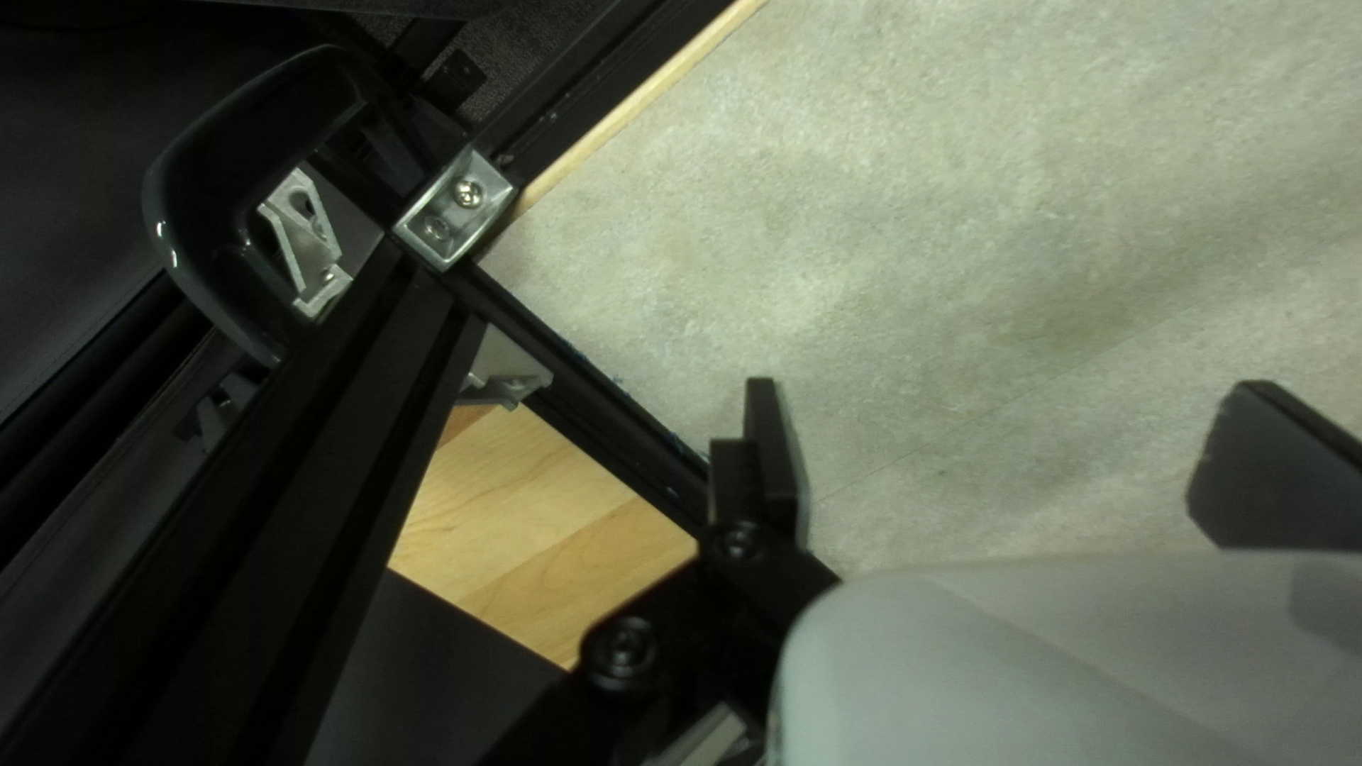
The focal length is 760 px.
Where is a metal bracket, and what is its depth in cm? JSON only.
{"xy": [465, 198], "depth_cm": 23.0}
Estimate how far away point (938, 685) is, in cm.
6.9
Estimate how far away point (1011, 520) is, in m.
0.326
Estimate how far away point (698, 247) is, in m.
0.245
